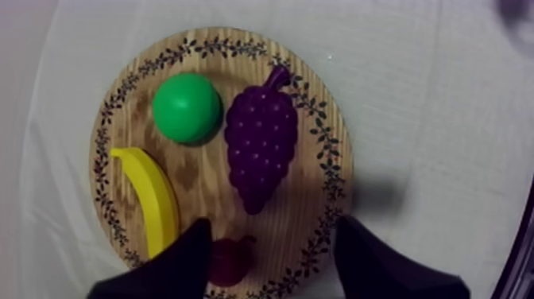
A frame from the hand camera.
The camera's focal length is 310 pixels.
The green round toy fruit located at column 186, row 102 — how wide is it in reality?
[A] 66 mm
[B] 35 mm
[A]

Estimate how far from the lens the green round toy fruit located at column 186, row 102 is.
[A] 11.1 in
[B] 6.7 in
[A]

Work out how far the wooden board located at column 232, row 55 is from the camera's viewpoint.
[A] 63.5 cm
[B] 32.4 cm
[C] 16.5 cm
[B]

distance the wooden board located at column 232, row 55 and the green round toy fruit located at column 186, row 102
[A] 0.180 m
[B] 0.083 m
[B]

